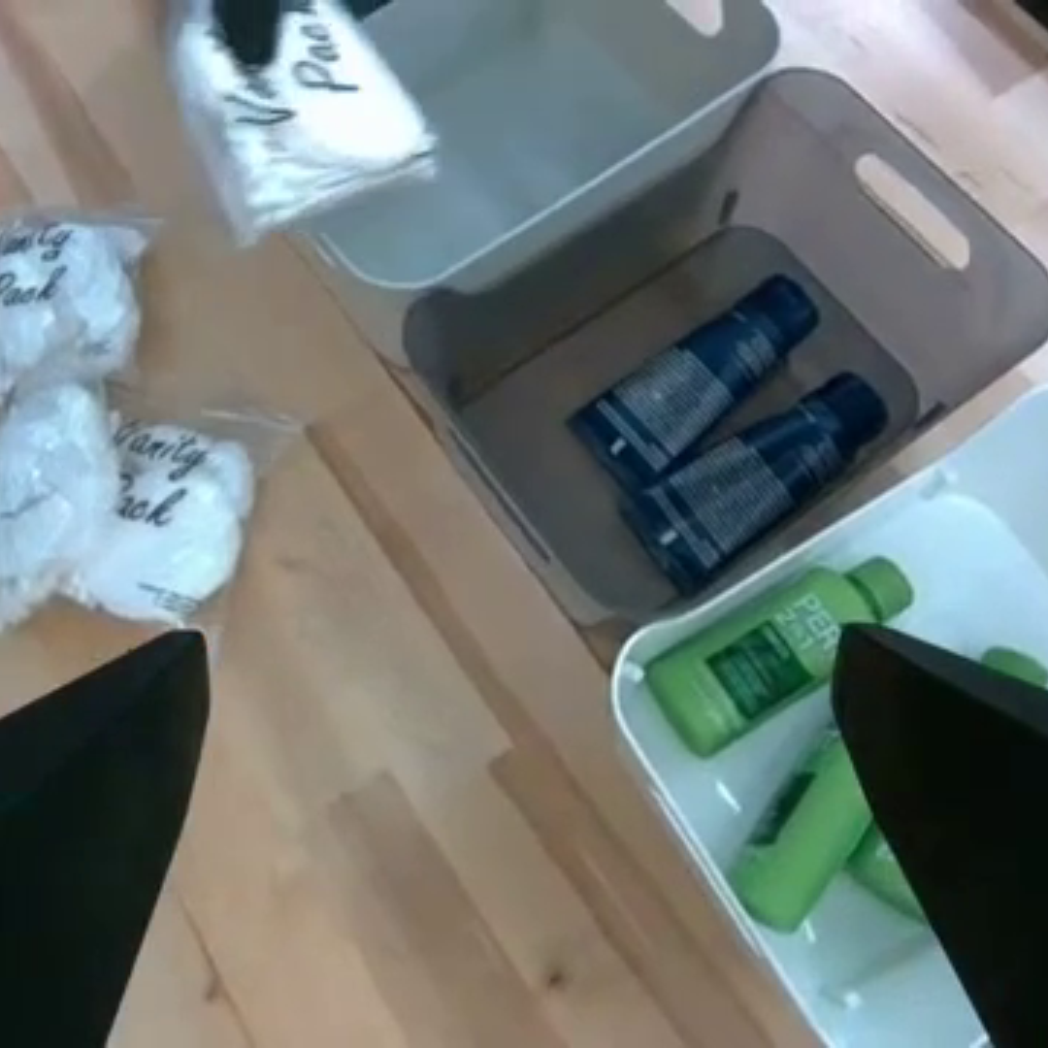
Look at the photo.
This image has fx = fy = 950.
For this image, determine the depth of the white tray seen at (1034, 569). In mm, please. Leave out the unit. 364
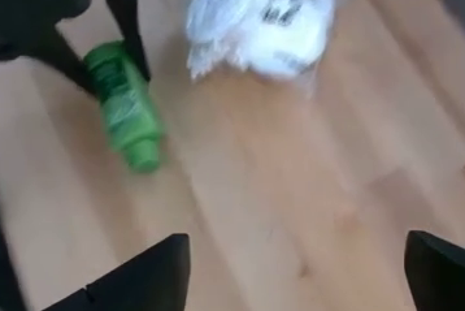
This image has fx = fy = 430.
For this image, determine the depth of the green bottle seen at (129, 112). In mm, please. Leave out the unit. 291
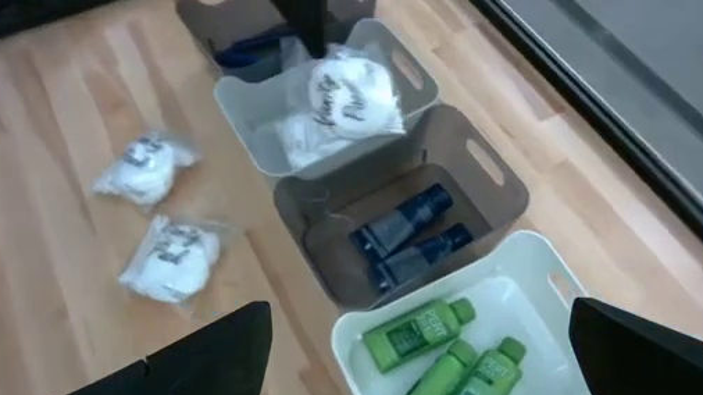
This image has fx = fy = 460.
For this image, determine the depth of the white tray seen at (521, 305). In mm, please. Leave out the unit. 431
